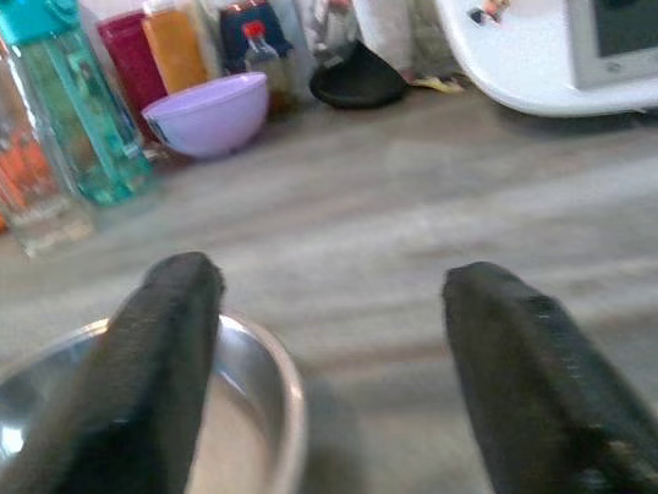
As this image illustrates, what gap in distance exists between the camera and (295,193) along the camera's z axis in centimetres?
33.8

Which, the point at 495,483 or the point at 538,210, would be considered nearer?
the point at 495,483

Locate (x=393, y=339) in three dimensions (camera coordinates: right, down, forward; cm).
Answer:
(2.3, 3.4, 18.1)

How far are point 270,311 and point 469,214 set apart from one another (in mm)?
109

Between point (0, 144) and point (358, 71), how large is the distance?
1.069 ft

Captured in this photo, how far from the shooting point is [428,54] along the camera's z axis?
0.524 m

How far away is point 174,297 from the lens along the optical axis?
76 millimetres

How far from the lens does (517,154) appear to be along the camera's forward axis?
0.974 feet

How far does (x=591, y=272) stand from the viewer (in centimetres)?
18.7

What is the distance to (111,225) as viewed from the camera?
376 mm

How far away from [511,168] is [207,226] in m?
0.190

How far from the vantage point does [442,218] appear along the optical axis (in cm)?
25.3

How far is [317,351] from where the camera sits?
7.31 inches

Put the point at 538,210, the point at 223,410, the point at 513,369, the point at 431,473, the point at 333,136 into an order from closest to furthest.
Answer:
1. the point at 513,369
2. the point at 431,473
3. the point at 223,410
4. the point at 538,210
5. the point at 333,136

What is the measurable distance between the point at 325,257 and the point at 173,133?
11.47 inches

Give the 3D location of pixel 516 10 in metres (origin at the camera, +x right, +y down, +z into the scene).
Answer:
(0.115, -0.145, 0.313)

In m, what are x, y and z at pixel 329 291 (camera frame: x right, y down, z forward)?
(0.000, 0.020, 0.221)

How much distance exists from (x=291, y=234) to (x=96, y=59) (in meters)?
0.281

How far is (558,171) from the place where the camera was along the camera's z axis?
265mm

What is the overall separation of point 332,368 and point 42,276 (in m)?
0.248

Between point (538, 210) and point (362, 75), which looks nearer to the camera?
point (538, 210)

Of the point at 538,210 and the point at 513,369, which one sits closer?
the point at 513,369

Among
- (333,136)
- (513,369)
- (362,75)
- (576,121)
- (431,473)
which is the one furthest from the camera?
(362,75)
